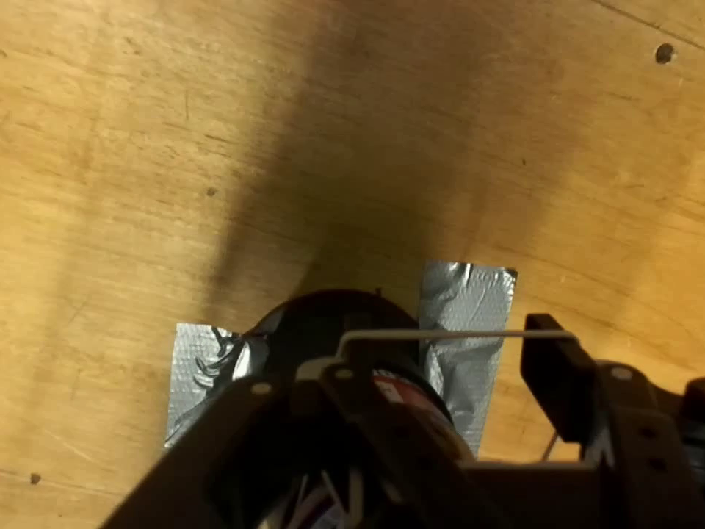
Estimate depth: the spot at (x=172, y=442).
The camera is 0.27 meters from the spot at (x=172, y=442).
Estimate depth: the spot at (x=98, y=494).
The camera is 0.27 meters from the spot at (x=98, y=494).
Estimate depth: the spot at (x=436, y=66).
The camera is 0.25 meters from the spot at (x=436, y=66).
Estimate depth: the spot at (x=40, y=121).
The camera is 0.23 meters from the spot at (x=40, y=121).
Estimate depth: the spot at (x=558, y=139).
The camera is 0.26 meters from the spot at (x=558, y=139).
Estimate depth: the spot at (x=381, y=288).
The camera is 0.27 meters from the spot at (x=381, y=288).
